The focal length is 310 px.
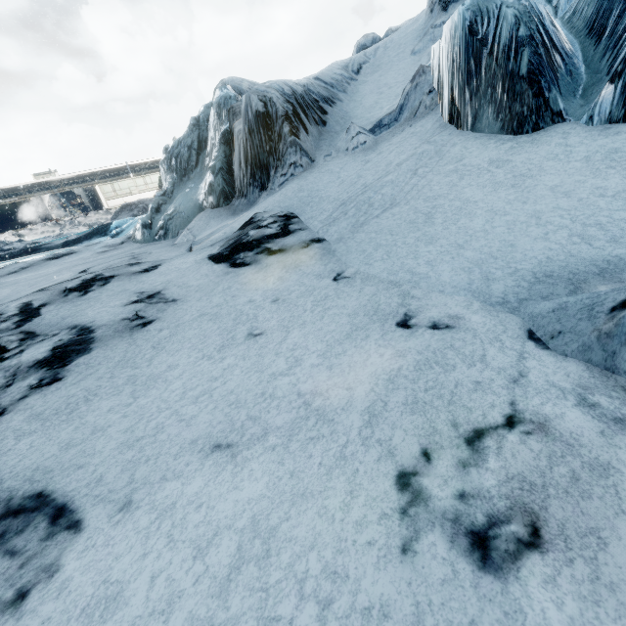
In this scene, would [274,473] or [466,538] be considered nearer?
[466,538]

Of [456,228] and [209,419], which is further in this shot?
[456,228]

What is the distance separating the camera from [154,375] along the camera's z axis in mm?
2482

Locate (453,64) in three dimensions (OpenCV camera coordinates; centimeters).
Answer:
(212, -377, 473)

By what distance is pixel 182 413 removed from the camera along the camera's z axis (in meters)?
2.00

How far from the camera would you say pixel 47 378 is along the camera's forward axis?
257cm

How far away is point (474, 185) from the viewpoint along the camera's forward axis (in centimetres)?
360

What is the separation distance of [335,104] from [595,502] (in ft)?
34.2

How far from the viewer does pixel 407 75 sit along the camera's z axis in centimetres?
884

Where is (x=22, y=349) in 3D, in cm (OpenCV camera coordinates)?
(-279, 35, 300)

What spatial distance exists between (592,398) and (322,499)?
1.27m

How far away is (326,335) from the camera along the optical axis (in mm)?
2467

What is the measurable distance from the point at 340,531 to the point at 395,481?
0.95 feet

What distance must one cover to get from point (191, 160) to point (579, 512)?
13.4 meters

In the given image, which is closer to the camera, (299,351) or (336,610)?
(336,610)

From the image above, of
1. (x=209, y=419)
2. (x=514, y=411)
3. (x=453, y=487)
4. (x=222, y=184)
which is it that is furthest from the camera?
(x=222, y=184)

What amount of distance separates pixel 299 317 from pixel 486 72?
4.27 meters

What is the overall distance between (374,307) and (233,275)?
2.24 m

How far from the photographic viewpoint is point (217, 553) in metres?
1.20

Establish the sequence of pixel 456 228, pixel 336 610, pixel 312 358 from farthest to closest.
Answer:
pixel 456 228, pixel 312 358, pixel 336 610

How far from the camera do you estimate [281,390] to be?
6.58ft

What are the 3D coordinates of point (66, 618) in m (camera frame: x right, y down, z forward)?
(-0.86, 1.07, 1.09)

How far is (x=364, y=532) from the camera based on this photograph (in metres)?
1.14
